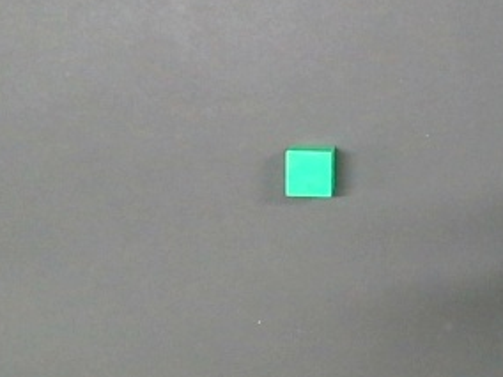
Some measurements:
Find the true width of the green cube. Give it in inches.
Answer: About 1.7 inches
